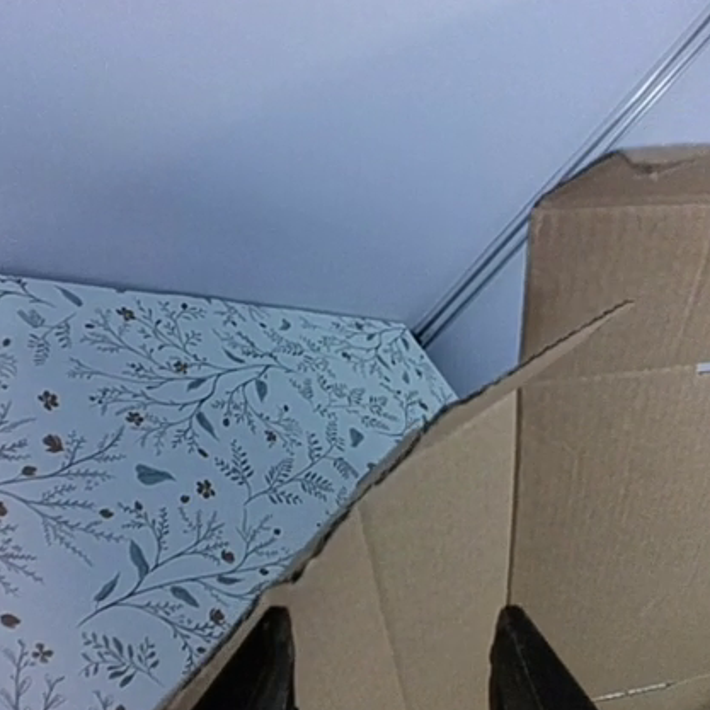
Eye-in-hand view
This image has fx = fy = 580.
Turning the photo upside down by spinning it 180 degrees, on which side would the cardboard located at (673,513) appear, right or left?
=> Left
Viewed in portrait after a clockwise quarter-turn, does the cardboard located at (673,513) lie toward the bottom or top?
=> Bottom
